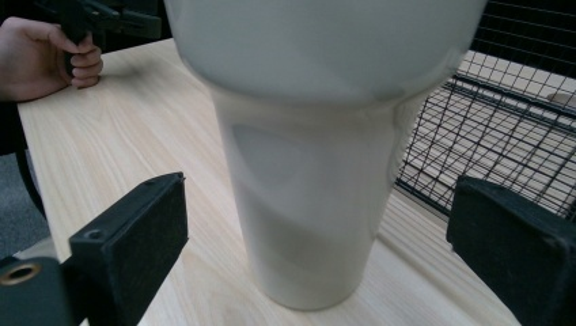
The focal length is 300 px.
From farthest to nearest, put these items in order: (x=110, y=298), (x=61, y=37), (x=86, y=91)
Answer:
(x=86, y=91)
(x=61, y=37)
(x=110, y=298)

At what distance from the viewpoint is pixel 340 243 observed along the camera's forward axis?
0.435 ft

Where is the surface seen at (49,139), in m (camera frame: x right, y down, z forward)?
(-0.249, -0.025, 0.307)

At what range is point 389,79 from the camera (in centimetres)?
7.3

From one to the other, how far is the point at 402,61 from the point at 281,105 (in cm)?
3.2

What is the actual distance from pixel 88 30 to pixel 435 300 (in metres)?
0.411

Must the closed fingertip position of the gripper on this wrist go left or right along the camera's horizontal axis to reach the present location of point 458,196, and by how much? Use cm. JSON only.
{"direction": "right", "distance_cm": 4.1}

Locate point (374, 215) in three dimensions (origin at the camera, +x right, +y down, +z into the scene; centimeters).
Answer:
(3.9, 2.4, 13.2)

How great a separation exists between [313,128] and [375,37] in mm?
30

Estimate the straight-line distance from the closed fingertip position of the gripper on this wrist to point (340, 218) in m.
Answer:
0.021

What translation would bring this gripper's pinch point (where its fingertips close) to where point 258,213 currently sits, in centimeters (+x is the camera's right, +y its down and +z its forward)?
(-2.1, 1.5, 1.3)

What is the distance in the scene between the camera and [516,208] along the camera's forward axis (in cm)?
6.9

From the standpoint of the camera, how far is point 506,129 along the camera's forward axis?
308 millimetres

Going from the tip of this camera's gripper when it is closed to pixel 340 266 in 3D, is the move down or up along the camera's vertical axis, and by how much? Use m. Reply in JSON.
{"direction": "down", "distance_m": 0.046}

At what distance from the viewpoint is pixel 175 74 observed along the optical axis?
429 millimetres

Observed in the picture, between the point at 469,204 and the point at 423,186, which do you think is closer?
the point at 469,204

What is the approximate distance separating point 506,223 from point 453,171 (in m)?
0.212

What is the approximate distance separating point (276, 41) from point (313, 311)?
0.158 m

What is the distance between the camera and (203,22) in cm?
7.2

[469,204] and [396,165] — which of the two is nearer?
[469,204]

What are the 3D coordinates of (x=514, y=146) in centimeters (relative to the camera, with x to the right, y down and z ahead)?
(22.0, -1.6, 28.4)

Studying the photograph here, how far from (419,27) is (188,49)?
0.195 ft

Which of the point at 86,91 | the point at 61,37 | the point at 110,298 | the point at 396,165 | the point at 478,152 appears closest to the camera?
the point at 110,298

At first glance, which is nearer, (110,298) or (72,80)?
(110,298)

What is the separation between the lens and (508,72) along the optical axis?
0.401m

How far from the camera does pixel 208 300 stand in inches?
7.03

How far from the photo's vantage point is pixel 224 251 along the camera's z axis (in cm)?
20.5
